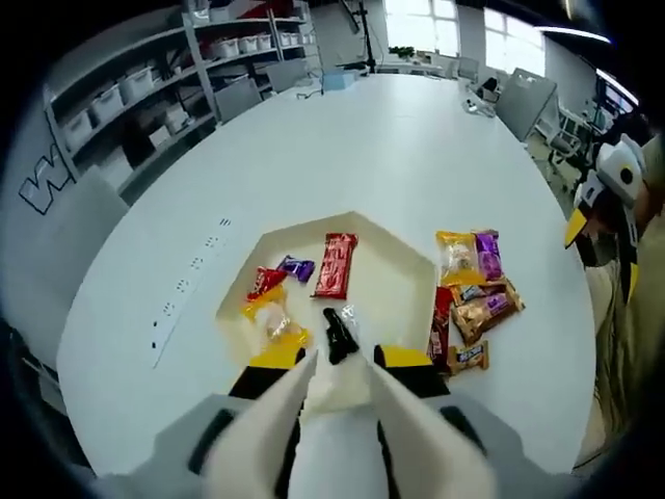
I'm checking: the cream hexagonal tray @ column 400, row 271 further than 90 mm from the camera? Write 1 for yes and 0 for no.
1
what is distance between the cream hexagonal tray @ column 400, row 271 and pixel column 284, row 228
(in millimeters)
137 mm
Tell me the distance from the viewpoint to the small black packet @ column 338, row 336. (in millimeters)
181 mm
From the camera's point of view, is the red sweet @ column 266, row 282 or the white table @ column 343, row 145 farther away?
The white table
From this vantage point, how far off is the purple sweet @ column 296, row 268 (millimeters)?
231 mm
From where this photo was taken, how far away is pixel column 456, row 334 (millimeters)?
175 mm
